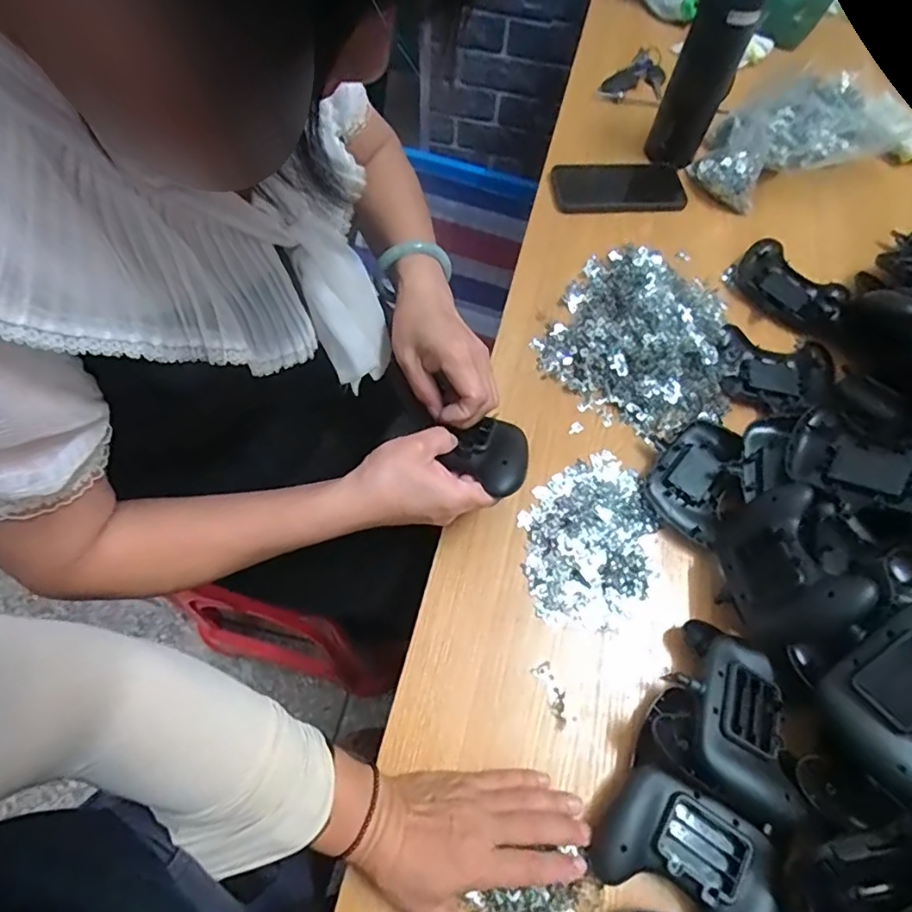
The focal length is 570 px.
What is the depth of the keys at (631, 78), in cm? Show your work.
Opposite edges: (600, 84), (665, 84)
True size ≈ 10.0 cm
Size in the image = 665 - 600 = 65 px
Distance from the camera = focal length · true size / size in the image = 570 · 10.0 / 65 = 87.7 cm
